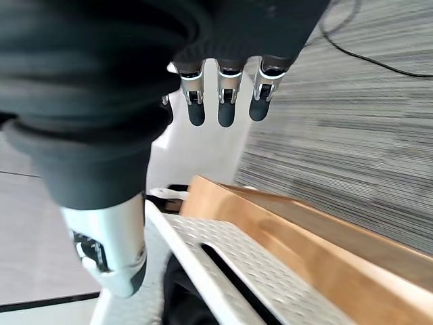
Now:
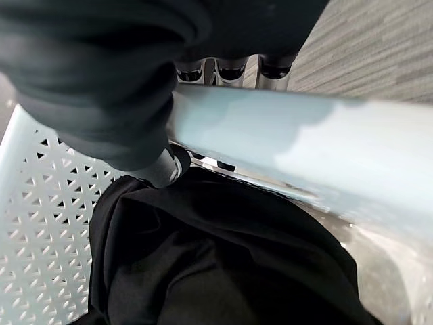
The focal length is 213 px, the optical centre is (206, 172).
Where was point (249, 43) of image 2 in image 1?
on the gripper
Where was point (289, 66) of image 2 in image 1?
on the gripper
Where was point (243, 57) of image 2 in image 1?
on the gripper
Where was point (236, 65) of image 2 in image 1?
on the gripper
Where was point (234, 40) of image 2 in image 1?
on the gripper
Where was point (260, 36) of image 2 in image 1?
on the gripper
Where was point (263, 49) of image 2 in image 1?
on the gripper
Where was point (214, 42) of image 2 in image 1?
on the gripper
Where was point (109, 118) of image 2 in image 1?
on the gripper
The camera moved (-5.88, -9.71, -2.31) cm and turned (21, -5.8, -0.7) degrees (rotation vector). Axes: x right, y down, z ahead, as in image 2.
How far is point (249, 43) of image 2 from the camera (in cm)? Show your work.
Same point in image 1: it moves with the camera, so can't triangulate
Depth by eye ≈ 7.0 cm
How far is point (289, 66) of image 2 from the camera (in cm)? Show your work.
Same point in image 1: it moves with the camera, so can't triangulate
Depth by eye ≈ 9.9 cm
